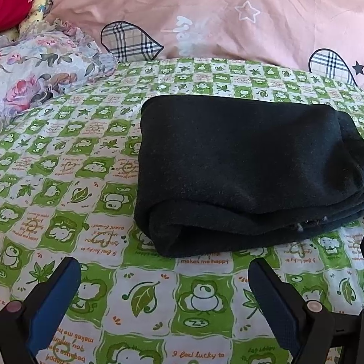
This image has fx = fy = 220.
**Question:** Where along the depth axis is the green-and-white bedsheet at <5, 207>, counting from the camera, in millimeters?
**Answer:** 190 mm

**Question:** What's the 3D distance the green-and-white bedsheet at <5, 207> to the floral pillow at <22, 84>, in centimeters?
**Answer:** 32.8 cm

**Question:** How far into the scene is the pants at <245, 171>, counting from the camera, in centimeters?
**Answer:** 16.1 cm

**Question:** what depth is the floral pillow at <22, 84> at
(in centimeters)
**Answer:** 35.9 cm

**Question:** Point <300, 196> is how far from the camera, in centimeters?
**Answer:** 15.0 cm

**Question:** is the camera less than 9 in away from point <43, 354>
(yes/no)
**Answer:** yes

